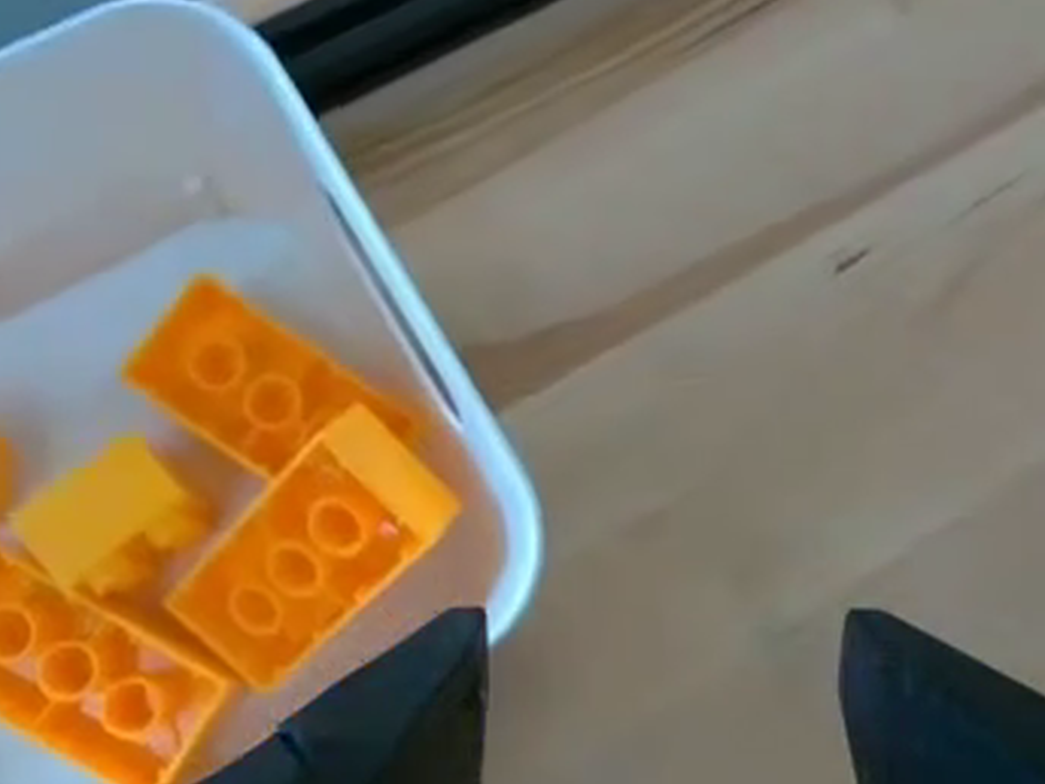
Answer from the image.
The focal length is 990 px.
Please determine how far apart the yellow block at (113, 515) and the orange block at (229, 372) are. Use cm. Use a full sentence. The distance of the yellow block at (113, 515) from the orange block at (229, 372) is about 4.2 centimeters.
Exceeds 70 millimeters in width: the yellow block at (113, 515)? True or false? False.
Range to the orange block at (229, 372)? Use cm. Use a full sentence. Relative to the camera, the orange block at (229, 372) sits at a depth of 22.9 centimeters.
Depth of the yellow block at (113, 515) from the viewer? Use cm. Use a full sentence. Looking through the camera, the yellow block at (113, 515) is about 21.3 centimeters away.
